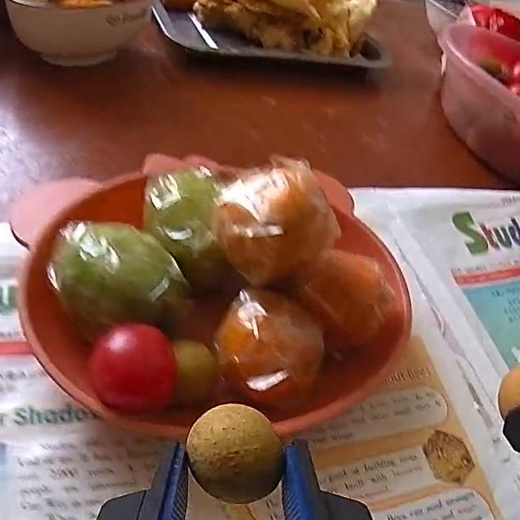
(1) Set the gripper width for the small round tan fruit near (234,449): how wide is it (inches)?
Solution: 0.8 in
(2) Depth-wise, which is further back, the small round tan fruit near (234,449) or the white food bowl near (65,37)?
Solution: the white food bowl
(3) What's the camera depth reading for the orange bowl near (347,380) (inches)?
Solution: 7.4 in
